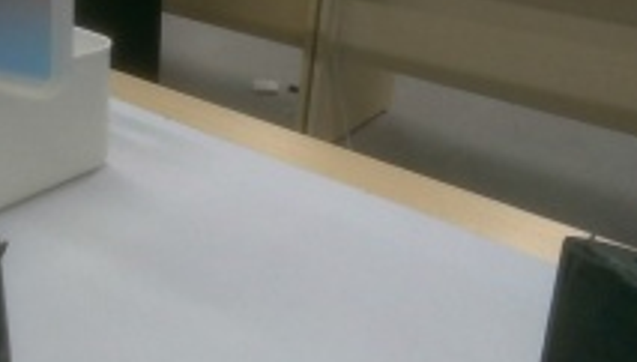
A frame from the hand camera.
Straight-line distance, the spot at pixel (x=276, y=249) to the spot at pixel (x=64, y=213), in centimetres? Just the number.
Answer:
14.4
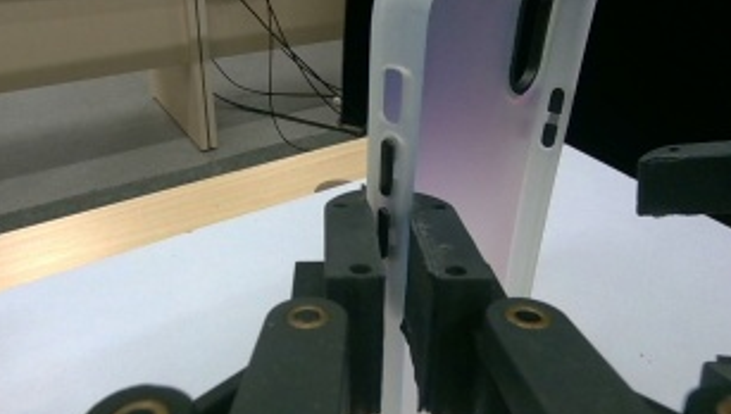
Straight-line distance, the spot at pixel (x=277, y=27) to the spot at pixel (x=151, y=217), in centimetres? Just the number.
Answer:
143.2
